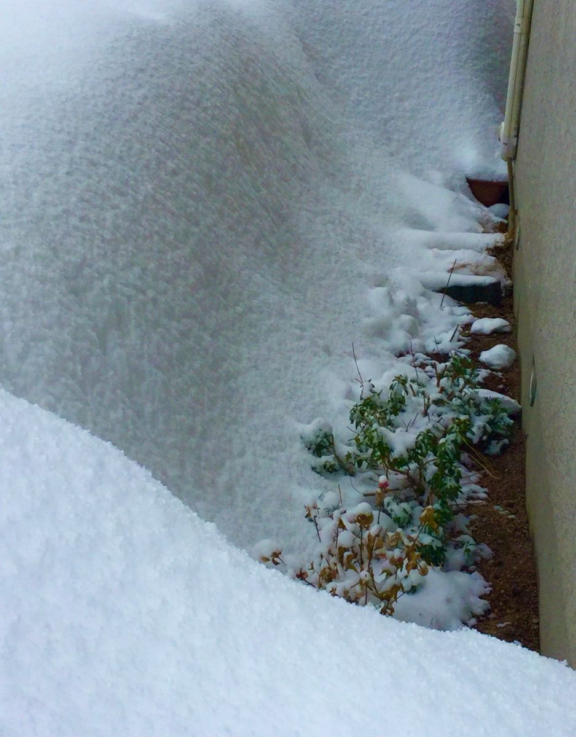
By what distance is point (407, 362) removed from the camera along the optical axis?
315 centimetres

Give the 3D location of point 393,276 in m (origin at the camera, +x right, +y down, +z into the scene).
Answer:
(0.49, -0.43, 3.58)

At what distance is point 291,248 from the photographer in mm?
3295

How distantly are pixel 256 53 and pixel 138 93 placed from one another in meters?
1.15

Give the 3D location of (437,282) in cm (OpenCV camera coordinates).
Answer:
(71, -41, 366)

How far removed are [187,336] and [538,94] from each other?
181 cm

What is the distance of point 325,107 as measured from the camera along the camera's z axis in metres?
4.28

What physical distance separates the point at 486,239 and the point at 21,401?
303 cm

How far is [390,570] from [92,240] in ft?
4.22

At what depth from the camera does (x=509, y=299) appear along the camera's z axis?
3.69 metres

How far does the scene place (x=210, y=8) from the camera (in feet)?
12.5

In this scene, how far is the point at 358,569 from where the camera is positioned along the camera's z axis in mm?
2162

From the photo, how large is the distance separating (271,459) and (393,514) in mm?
411

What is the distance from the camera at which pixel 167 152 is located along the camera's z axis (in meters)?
2.87

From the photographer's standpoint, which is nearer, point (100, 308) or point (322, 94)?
point (100, 308)

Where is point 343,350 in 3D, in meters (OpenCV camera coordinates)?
(0.21, -0.07, 2.98)

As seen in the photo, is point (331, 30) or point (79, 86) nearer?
point (79, 86)

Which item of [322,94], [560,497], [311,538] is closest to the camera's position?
[560,497]

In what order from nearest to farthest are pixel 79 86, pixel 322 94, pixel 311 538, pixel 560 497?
1. pixel 560 497
2. pixel 311 538
3. pixel 79 86
4. pixel 322 94

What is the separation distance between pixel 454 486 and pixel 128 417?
101 centimetres

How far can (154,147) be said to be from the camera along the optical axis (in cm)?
281

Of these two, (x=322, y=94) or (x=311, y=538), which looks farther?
(x=322, y=94)

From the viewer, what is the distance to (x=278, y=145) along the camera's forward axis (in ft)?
12.0
